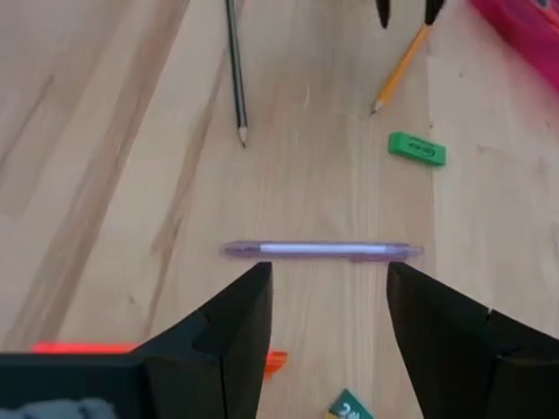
1. If the green eraser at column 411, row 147 were pushed to the right in the image, would it end up nearer the photo's centre?
no
2. As a diptych made by cutting this image in two, which panel omits the green eraser, right or left?
left
